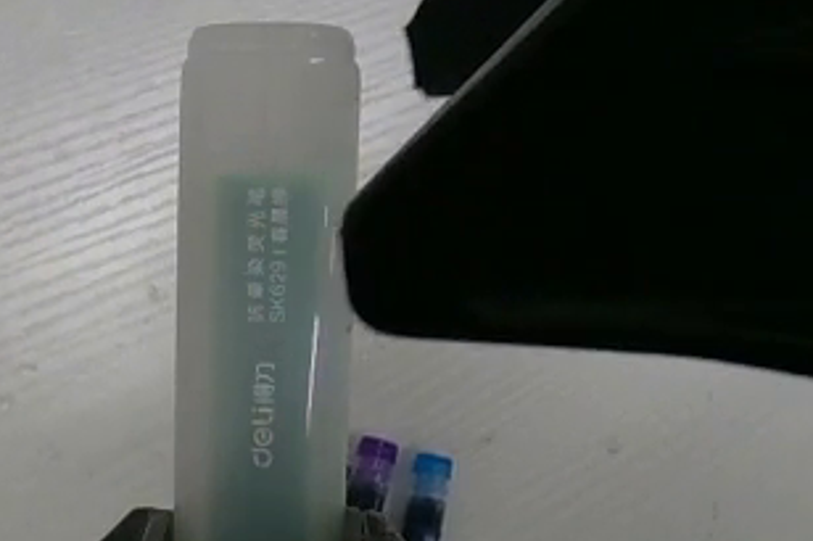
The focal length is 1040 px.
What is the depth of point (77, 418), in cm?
23.4
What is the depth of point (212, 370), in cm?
13.4
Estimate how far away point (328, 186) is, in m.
0.132
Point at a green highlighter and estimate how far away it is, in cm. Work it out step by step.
Position in the image: (270, 96)
Edges: (177, 453), (344, 456)
Span in pixels = √((344 − 177)² + (456 − 453)²) = 167 px
Actual span ≈ 2.2 cm
Depth = focal length × actual span ÷ span in pixels = 1040 × 2.2 ÷ 167 = 13.7 cm
